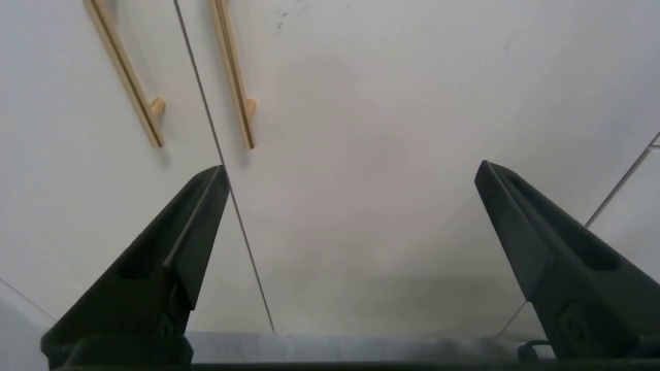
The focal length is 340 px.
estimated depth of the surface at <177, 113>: 278 mm
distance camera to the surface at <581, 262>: 79 mm
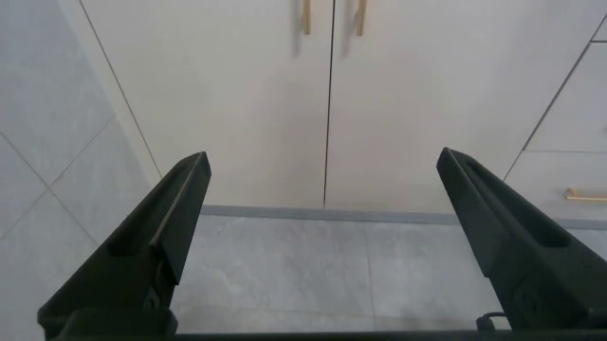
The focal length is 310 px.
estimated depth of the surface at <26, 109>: 420 mm
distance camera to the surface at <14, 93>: 403 mm
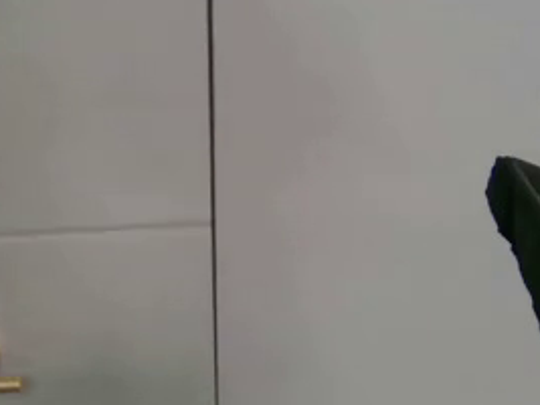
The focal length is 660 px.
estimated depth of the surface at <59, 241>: 379 mm
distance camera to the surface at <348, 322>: 485 mm
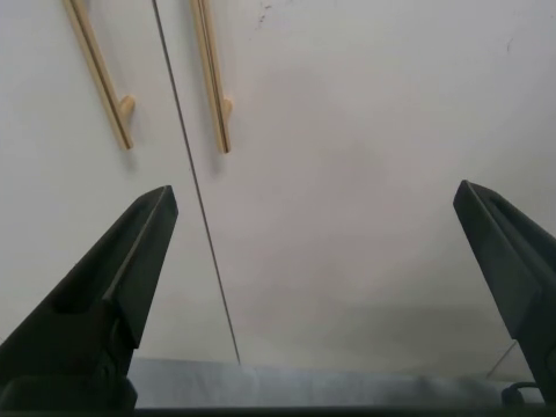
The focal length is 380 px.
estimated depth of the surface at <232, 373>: 768 mm
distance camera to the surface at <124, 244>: 100 mm
